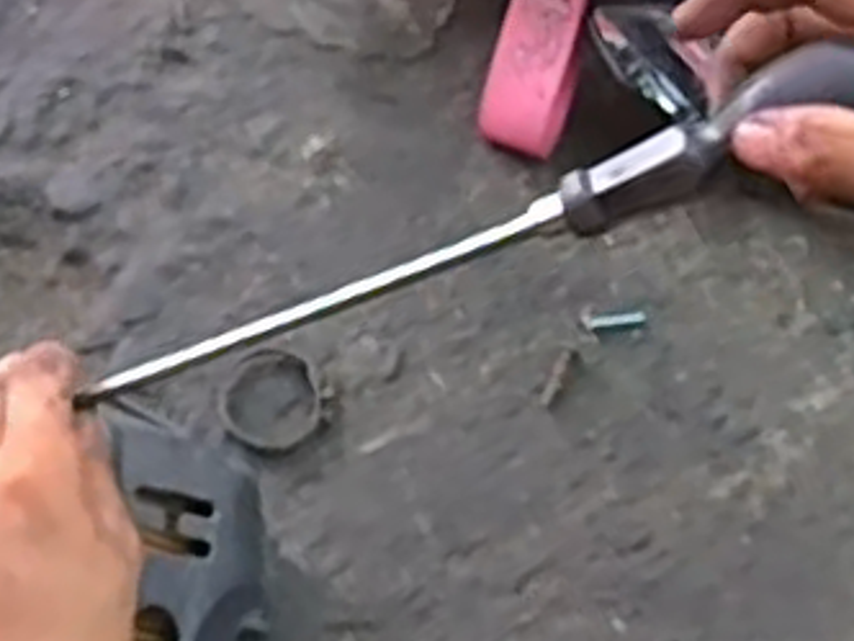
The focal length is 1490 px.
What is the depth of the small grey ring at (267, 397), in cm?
69.5
